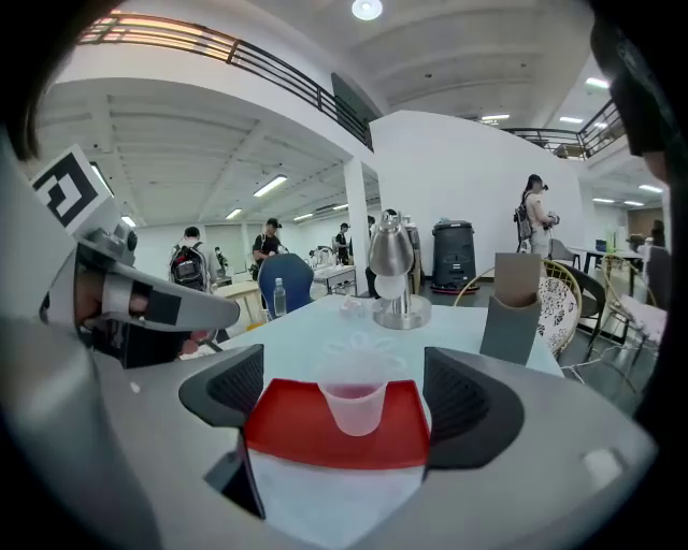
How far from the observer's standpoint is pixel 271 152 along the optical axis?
2.211m

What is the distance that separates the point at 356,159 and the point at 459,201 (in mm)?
1828

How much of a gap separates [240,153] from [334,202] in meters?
3.232

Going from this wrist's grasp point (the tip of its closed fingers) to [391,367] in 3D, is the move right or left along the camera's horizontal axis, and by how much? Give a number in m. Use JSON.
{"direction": "right", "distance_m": 0.083}

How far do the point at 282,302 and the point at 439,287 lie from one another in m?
2.047

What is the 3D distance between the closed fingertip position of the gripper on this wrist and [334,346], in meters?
0.218

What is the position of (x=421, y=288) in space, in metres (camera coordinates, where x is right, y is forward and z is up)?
(1.214, 2.339, -0.261)

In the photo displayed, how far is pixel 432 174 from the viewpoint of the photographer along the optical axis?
2.326 meters

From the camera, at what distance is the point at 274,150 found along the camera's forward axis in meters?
2.207

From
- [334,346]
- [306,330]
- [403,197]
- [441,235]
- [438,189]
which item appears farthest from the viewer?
[403,197]

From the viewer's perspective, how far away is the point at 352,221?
2598mm

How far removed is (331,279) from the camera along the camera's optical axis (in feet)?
6.664

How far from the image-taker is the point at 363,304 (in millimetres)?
491

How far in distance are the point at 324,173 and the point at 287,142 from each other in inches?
51.24

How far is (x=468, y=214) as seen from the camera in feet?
6.948

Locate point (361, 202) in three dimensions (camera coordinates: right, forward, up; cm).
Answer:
(30.8, 249.3, 111.2)

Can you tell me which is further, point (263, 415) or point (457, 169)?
point (457, 169)

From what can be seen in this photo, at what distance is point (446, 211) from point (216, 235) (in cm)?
645.9

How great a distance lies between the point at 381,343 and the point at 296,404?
0.608 ft

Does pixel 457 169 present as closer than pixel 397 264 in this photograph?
No

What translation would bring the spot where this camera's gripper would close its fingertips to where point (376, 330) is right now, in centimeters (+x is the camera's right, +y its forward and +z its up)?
(8.2, 23.5, -7.7)

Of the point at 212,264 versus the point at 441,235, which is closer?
the point at 212,264

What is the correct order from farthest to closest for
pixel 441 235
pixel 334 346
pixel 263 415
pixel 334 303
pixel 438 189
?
1. pixel 438 189
2. pixel 441 235
3. pixel 334 303
4. pixel 334 346
5. pixel 263 415

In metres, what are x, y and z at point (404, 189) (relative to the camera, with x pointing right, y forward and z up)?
(1.124, 2.660, 1.483)

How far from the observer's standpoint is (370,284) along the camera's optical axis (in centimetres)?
204.5

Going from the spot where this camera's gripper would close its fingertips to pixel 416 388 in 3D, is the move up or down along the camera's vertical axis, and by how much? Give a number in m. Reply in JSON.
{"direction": "down", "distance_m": 0.088}

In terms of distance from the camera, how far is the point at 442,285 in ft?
6.705
